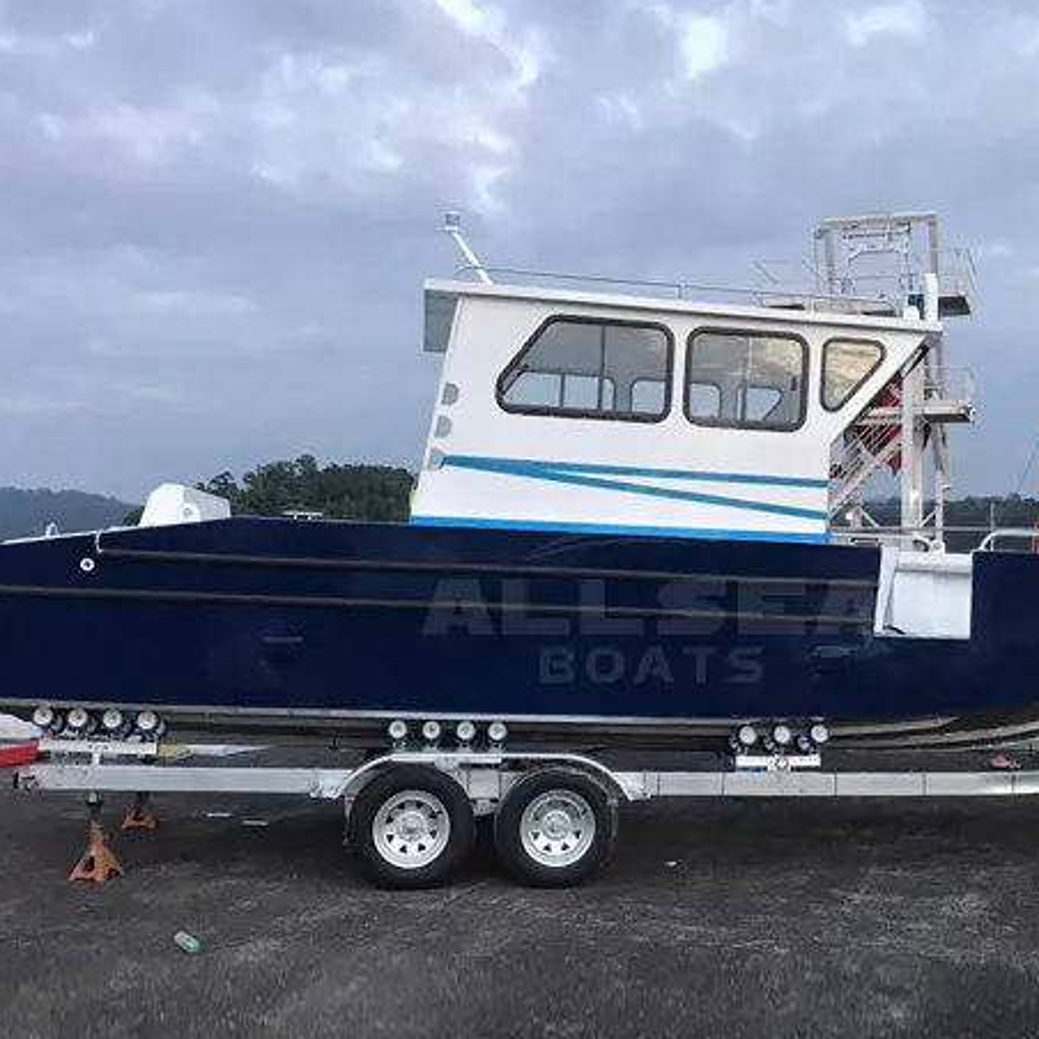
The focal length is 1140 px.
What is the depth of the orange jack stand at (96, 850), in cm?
580.1
